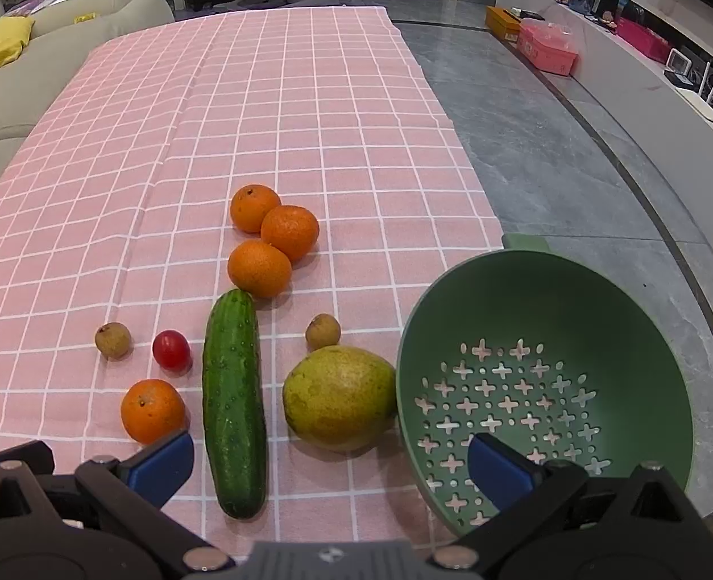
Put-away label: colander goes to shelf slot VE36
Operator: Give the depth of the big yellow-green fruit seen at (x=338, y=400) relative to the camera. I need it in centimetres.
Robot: Around 21.5 cm.
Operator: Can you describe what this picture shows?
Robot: A gripper is held over a pink checked cloth with oranges, a cucumber, other fruit and a green colander on it.
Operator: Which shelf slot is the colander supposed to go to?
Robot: The colander goes to shelf slot VE36.
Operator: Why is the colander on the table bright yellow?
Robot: The colander is actually green, not yellow.
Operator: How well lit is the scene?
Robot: Evenly and fairly brightly lit.
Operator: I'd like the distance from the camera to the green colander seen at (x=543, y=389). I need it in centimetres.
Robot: Somewhere near 28.5 cm.
